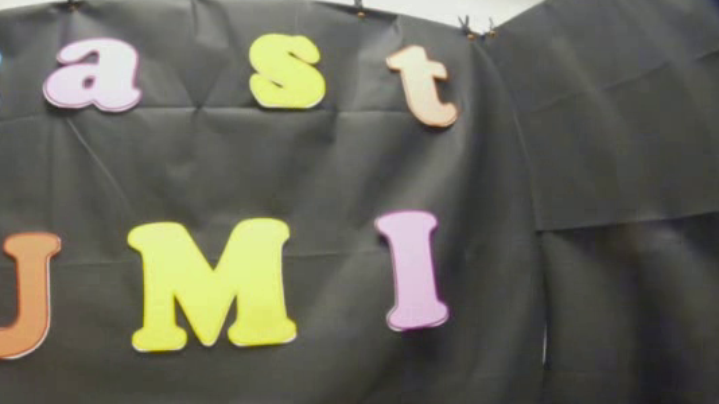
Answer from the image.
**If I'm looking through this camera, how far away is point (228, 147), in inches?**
I'd say 38.6 in.

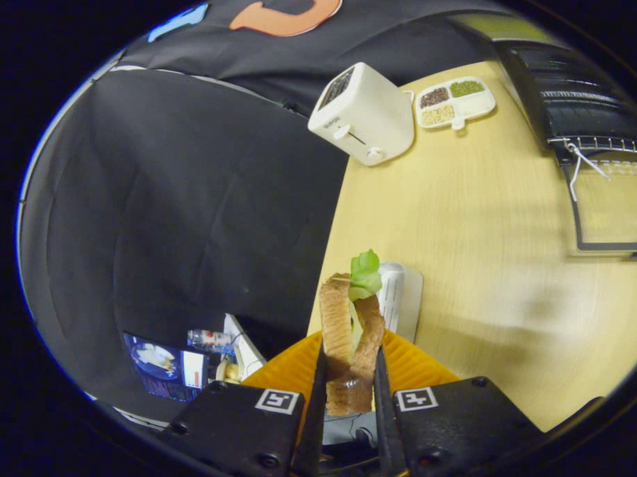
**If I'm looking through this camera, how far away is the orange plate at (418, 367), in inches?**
I'd say 3.2 in.

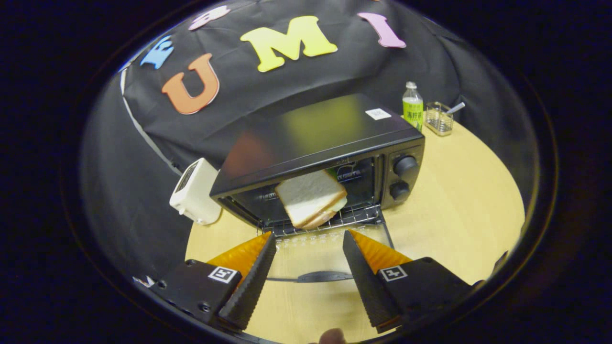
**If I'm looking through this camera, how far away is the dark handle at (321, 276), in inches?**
I'd say 9.0 in.

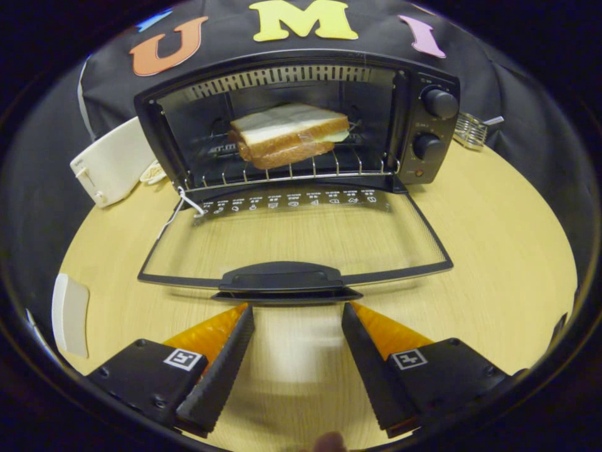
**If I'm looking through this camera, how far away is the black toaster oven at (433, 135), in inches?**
I'd say 6.3 in.

